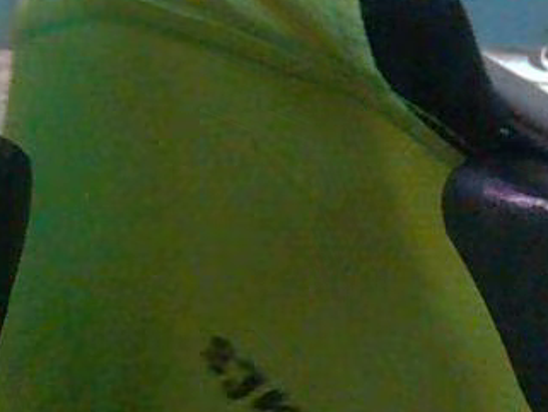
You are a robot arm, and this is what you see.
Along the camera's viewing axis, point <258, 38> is 10.9 cm out.
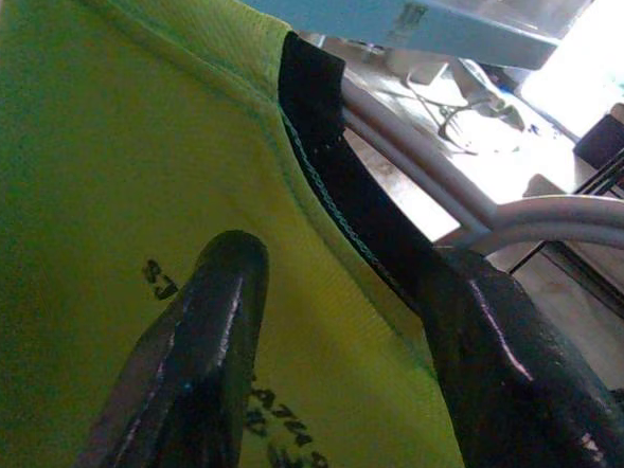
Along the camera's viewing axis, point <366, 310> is 10.5 cm out.
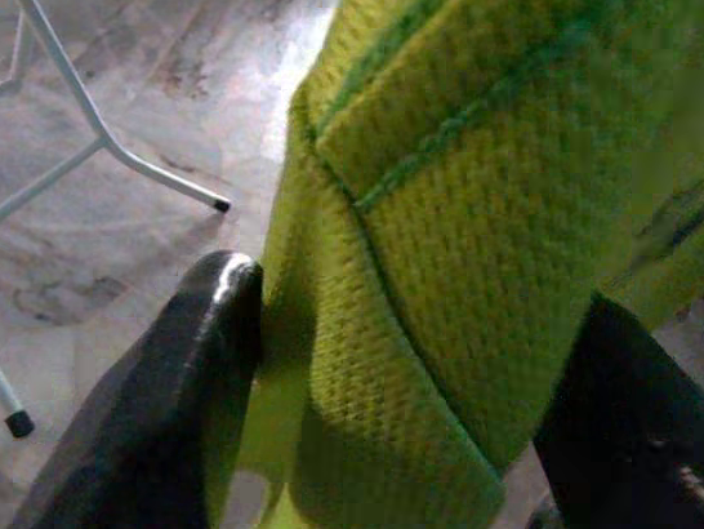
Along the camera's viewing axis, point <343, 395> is 6.3 cm out.
